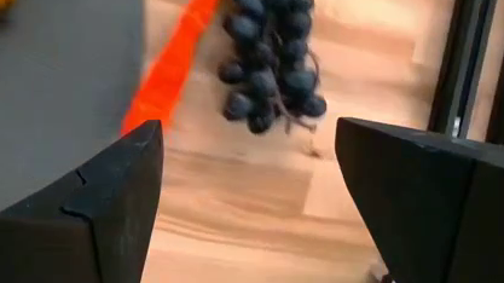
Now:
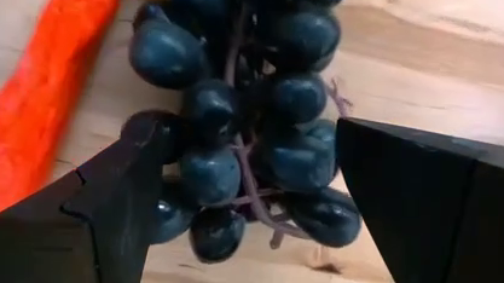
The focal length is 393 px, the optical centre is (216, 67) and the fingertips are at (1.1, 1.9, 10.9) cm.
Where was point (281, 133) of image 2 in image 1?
[291, 64]
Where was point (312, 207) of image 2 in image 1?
[307, 98]
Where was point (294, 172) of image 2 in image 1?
[296, 82]
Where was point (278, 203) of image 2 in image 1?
[290, 110]
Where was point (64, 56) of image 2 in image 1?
[191, 36]
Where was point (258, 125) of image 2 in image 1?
[278, 68]
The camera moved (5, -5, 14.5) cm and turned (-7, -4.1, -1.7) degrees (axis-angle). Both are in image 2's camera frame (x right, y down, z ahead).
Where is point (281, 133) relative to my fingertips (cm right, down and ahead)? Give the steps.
Match in image 1: (291, 64)
Lens distortion: small
With the camera's turn undone = (291, 64) rotated by (7, 4.1, 1.7) degrees = (322, 18)
Parallax in y = 18 - 133 = -115 px
Pixels from centre = 18 - 67 = -49 px
Depth = (focal length · move down - pixels from centre · move ahead) / parallax = (393 · (-5) - (-49) · 14.5) / (-115) = (-1965 - (-710.5)) / (-115) = -1254.5 / (-115) = 10.9 cm
Right of the camera = (x - centre x) · depth / focal length = (281 - 216) · 10.9 / 393 = 1.8 cm
Down from the camera = (y - centre y) · depth / focal length = (133 - 67) · 10.9 / 393 = 1.8 cm
Offset = (right, down, depth) - fingertips = (1.8, 1.8, 10.9) - (1.1, 1.9, 10.9) = (0.7, -0.1, 0.0) cm
If I closed now, would that point be between the fingertips? yes
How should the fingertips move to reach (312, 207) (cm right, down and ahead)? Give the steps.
Match in image 1: (307, 98)
Lens distortion: small
With the camera's turn undone = (307, 98) rotated by (7, 4.1, 1.7) degrees = (337, 53)
Parallax in y = 53 - 207 = -154 px
Pixels from centre = 53 - 67 = -14 px
Depth = (focal length · move down - pixels from centre · move ahead) / parallax = (393 · (-5) - (-14) · 14.5) / (-154) = (-1965 - (-203)) / (-154) = -1762 / (-154) = 11.4 cm
Right of the camera = (x - centre x) · depth / focal length = (312 - 216) · 11.4 / 393 = 2.8 cm
Down from the camera = (y - centre y) · depth / focal length = (207 - 67) · 11.4 / 393 = 4.1 cm
Offset = (right, down, depth) - fingertips = (2.8, 4.1, 11.4) - (1.1, 1.9, 10.9) = (1.7, 2.2, 0.5) cm
If I closed now, would that point be between the fingertips? no
